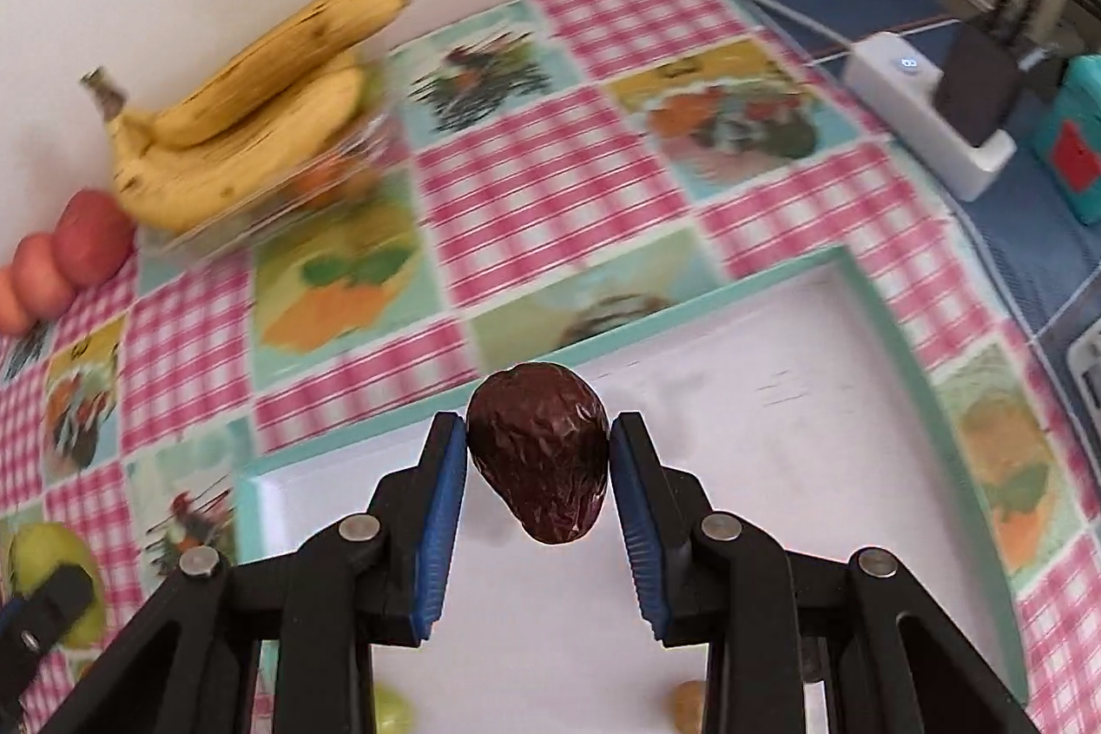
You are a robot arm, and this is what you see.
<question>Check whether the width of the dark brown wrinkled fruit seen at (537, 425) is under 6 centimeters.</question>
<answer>Yes</answer>
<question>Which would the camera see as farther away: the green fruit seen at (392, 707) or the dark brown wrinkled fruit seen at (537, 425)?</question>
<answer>The green fruit</answer>
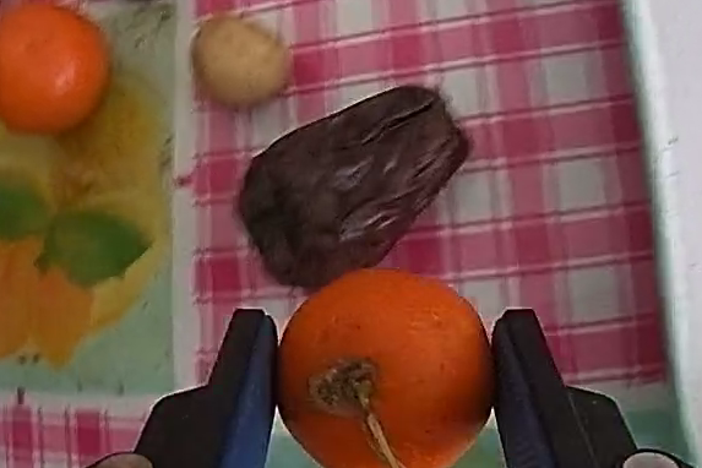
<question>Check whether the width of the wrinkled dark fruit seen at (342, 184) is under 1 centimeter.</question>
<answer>No</answer>
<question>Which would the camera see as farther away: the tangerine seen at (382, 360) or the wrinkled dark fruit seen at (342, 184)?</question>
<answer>The wrinkled dark fruit</answer>
